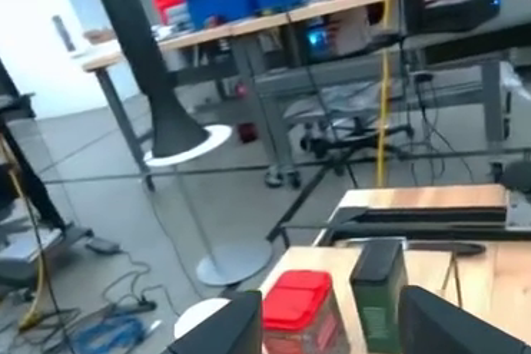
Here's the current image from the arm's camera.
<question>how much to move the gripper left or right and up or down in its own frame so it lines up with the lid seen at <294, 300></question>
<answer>left 10 mm / down 117 mm</answer>
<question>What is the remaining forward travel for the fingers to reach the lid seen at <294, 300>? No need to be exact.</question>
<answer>~223 mm</answer>
